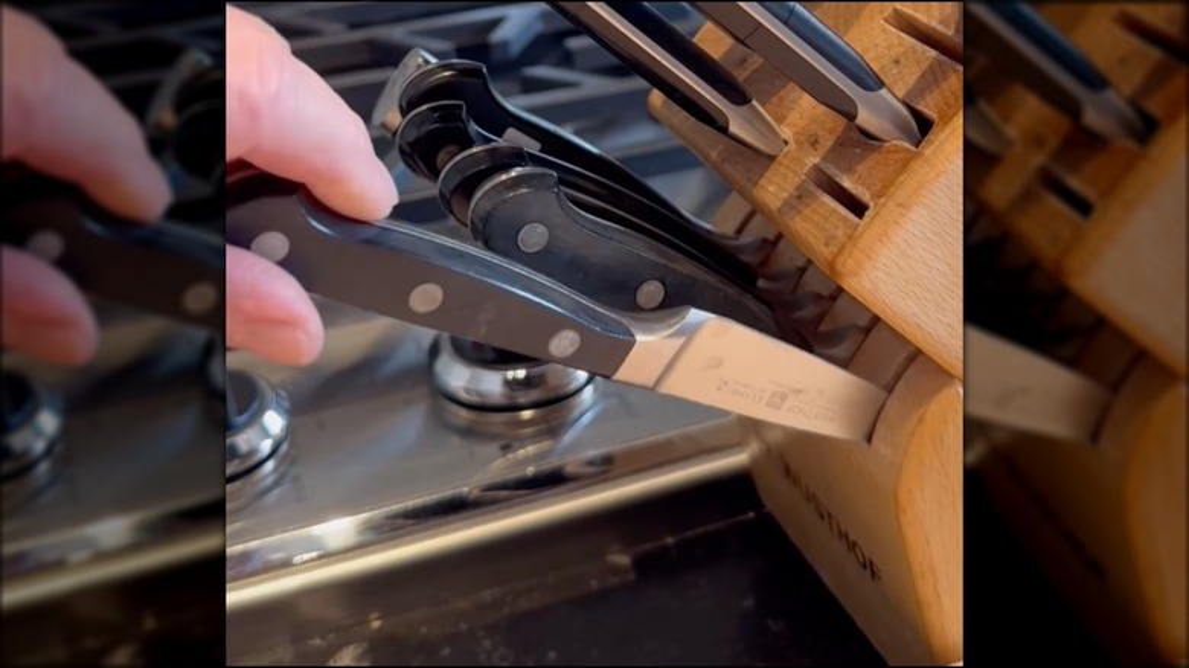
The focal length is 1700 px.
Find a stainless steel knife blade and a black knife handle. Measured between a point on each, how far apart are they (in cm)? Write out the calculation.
Stainless steel knife blade: pixel (750, 375), depth ≈ 32.2 cm
Black knife handle: pixel (423, 278), depth ≈ 29.7 cm
Difference in the image plane ≈ 6.2 cm
Depth difference = 32.2 - 29.7 = 2.5 cm
Total distance = sqrt(difference in the image plane^2 + depth difference^2) = sqrt(6.2^2 + 2.5^2) = 6.7 cm
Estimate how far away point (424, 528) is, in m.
0.358
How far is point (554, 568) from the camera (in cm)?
37.4
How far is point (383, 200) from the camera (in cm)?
29.2
